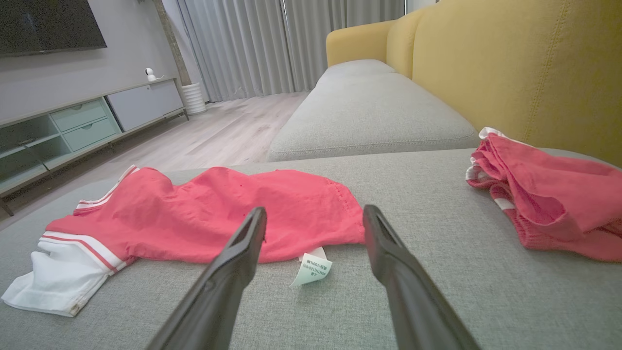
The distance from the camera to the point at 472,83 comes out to 64.1 cm.
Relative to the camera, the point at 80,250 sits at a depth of 26.3 cm.
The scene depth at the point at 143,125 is 225.8 cm.
